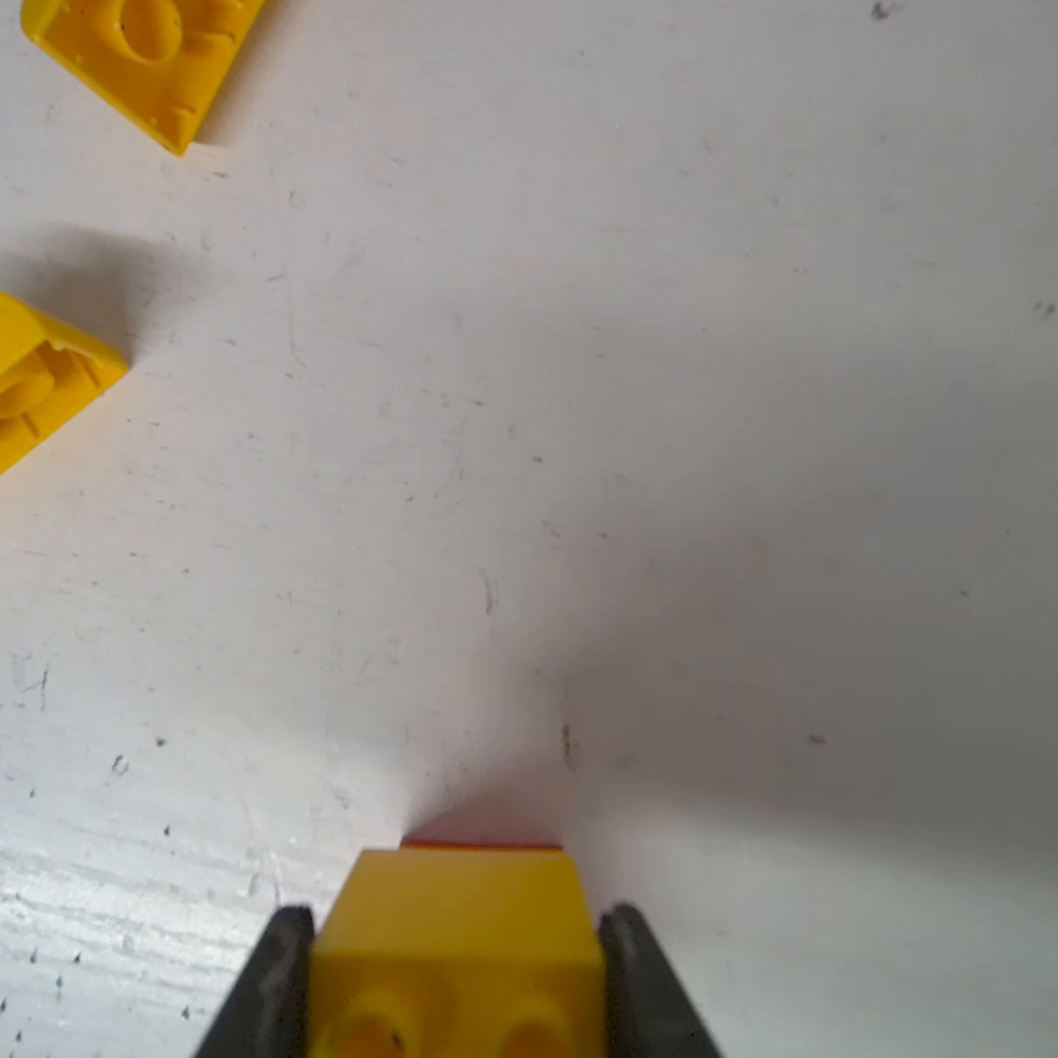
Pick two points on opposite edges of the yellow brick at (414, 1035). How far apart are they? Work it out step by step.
Actual span ≈ 2.8 cm
Endpoints: (309, 1035), (605, 1035)
Apparent span = 605 - 309 = 296 px
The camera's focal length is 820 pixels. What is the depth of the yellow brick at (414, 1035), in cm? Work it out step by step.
Distance from the camera = focal length × actual span / apparent span = 820 × 2.8 / 296 = 7.8 cm
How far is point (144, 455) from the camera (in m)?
0.171
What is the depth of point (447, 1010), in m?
0.078
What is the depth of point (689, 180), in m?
0.168
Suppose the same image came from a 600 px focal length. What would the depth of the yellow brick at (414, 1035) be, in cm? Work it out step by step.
Distance from the camera = focal length × actual span / apparent span = 600 × 2.8 / 296 = 5.7 cm
